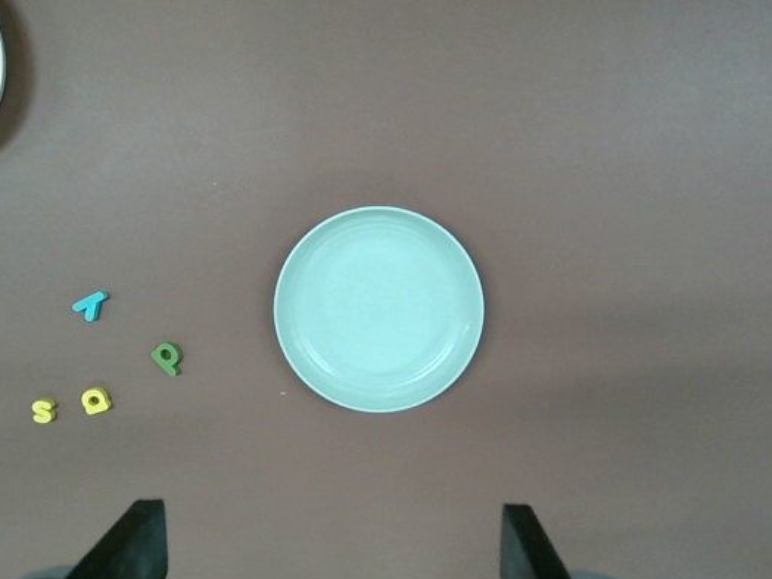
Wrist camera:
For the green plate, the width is 7.9 in.
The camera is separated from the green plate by 22.0 in.
